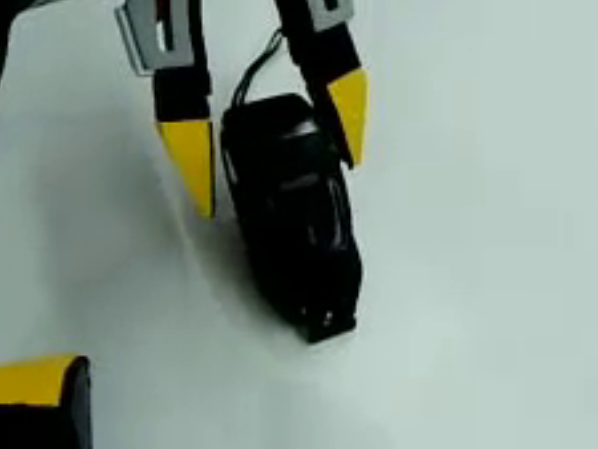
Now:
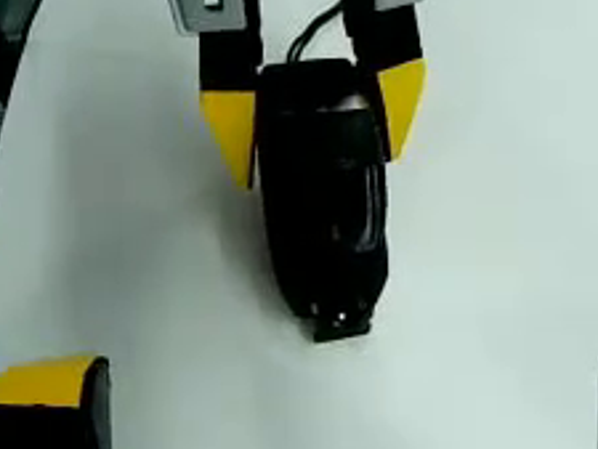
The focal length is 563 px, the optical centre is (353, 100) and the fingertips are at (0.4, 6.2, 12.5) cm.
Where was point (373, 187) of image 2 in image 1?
[337, 198]
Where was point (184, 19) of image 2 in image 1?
[142, 61]
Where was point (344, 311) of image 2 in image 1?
[330, 309]
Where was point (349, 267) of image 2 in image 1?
[327, 269]
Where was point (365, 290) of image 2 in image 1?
[345, 289]
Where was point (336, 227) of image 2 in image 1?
[312, 230]
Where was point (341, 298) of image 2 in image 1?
[326, 299]
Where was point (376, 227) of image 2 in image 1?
[344, 232]
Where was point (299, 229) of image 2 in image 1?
[276, 239]
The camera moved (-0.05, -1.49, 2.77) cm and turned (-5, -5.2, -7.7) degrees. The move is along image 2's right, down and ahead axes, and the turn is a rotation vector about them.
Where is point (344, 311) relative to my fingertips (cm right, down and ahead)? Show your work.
In image 1: (330, 309)
Lens distortion: small
Corrected for the turn = (330, 309) rotated by (5, 5.2, 7.7) degrees = (357, 253)
Parallax in y = 253 - 311 = -58 px
Pixels from centre = 253 - 100 = 153 px
Depth = (focal length * move down - pixels from centre * move ahead) / parallax = (563 * (-1.49) - 153 * 2.77) / (-58) = (-838.87 - 423.81) / (-58) = -1262.68 / (-58) = 21.8 cm
Right of the camera ~ -0.4 cm
Down from the camera ~ 8.5 cm
Offset = (right, down, depth) - fingertips = (-0.4, 8.5, 21.8) - (0.4, 6.2, 12.5) = (-0.8, 2.3, 9.3) cm
Is that point where the fingertips would close? no
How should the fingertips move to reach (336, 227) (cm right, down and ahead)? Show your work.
In image 1: (312, 230)
Lens distortion: small
Corrected for the turn = (312, 230) rotated by (5, 5.2, 7.7) degrees = (350, 176)
Parallax in y = 176 - 227 = -51 px
Pixels from centre = 176 - 100 = 76 px
Depth = (focal length * move down - pixels from centre * move ahead) / parallax = (563 * (-1.49) - 76 * 2.77) / (-51) = (-838.87 - 210.52) / (-51) = -1049.39 / (-51) = 20.6 cm
Right of the camera = (x - centre x) * depth / focal length = (336 - 353) * 20.6 / 563 = -0.6 cm
Down from the camera = (y - centre y) * depth / focal length = (227 - 100) * 20.6 / 563 = 4.6 cm
Offset = (right, down, depth) - fingertips = (-0.6, 4.6, 20.6) - (0.4, 6.2, 12.5) = (-1.0, -1.6, 8.1) cm
Is that point where the fingertips would close? no
